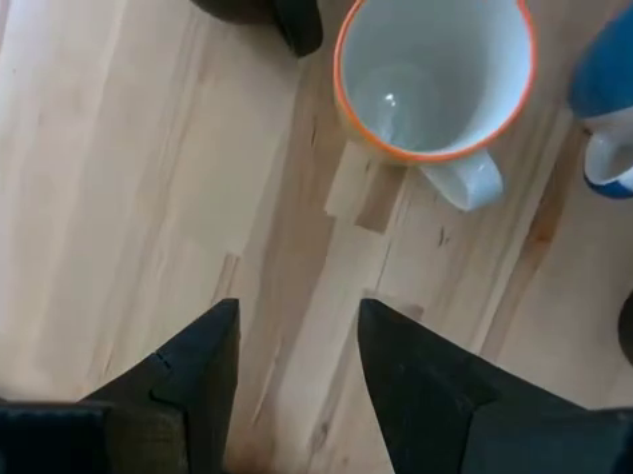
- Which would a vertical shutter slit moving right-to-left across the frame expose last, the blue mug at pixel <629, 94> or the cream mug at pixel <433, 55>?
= the cream mug
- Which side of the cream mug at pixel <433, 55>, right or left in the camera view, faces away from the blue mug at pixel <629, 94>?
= left
